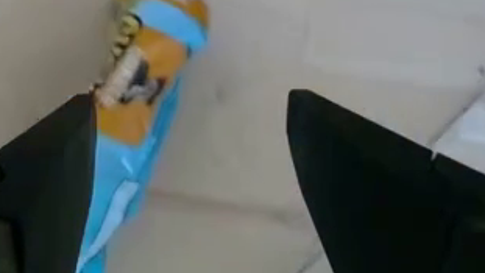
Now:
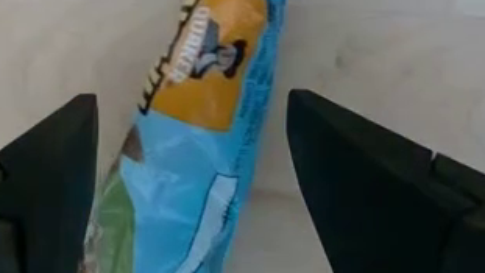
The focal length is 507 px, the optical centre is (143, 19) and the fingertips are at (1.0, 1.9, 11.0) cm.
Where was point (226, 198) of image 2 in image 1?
[127, 198]
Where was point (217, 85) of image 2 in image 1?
[139, 110]
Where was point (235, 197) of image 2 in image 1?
[134, 197]
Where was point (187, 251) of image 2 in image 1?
[93, 239]
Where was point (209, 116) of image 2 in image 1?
[129, 133]
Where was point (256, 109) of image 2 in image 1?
[161, 129]
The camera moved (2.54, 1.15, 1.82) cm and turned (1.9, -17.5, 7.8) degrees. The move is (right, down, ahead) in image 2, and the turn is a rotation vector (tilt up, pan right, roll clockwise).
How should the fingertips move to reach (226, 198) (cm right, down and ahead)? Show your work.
Match in image 1: (127, 198)
Lens distortion: small
Without the rotation = (127, 198) rotated by (-1.9, 17.5, -7.8) degrees = (314, 216)
Parallax in x = 314 - 226 = 88 px
Pixels from centre = 314 - 143 = 171 px
Depth = (focal length · move right - pixels from centre · move ahead) / parallax = (507 · 2.54 - 171 · 1.82) / 88 = (1287.78 - 311.22) / 88 = 976.56 / 88 = 11.1 cm
Right of the camera = (x - centre x) · depth / focal length = (226 - 143) · 11.1 / 507 = 1.8 cm
Down from the camera = (y - centre y) · depth / focal length = (198 - 19) · 11.1 / 507 = 3.9 cm
From the fingertips = (right, down, depth) - fingertips = (1.8, 3.9, 11.1) - (1.0, 1.9, 11.0) = (0.8, 2.0, 0.1) cm
Between the fingers? no
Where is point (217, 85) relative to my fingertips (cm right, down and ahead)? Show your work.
Match in image 1: (139, 110)
Lens distortion: small
Without the rotation = (139, 110) rotated by (-1.9, 17.5, -7.8) degrees = (313, 121)
Parallax in x = 313 - 217 = 96 px
Pixels from centre = 313 - 143 = 170 px
Depth = (focal length · move right - pixels from centre · move ahead) / parallax = (507 · 2.54 - 170 · 1.82) / 96 = (1287.78 - 309.4) / 96 = 978.38 / 96 = 10.2 cm
Right of the camera = (x - centre x) · depth / focal length = (217 - 143) · 10.2 / 507 = 1.5 cm
Down from the camera = (y - centre y) · depth / focal length = (85 - 19) · 10.2 / 507 = 1.3 cm
From the fingertips = (right, down, depth) - fingertips = (1.5, 1.3, 10.2) - (1.0, 1.9, 11.0) = (0.5, -0.6, -0.8) cm
Between the fingers? yes
